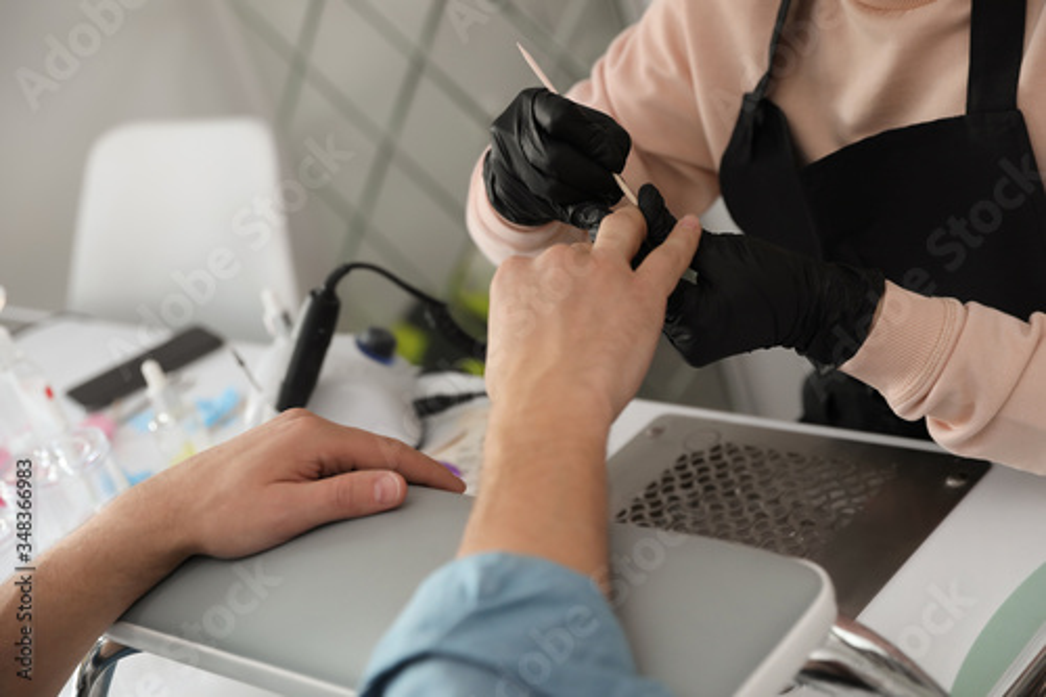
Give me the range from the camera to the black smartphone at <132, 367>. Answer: 164.8 centimetres
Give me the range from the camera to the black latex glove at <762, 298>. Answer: 106.5 centimetres
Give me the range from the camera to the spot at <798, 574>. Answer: 82.3 centimetres
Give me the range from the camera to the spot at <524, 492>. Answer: 85.7 centimetres
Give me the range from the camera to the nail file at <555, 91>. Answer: 113.7 centimetres
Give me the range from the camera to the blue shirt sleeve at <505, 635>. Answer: 79.6 centimetres
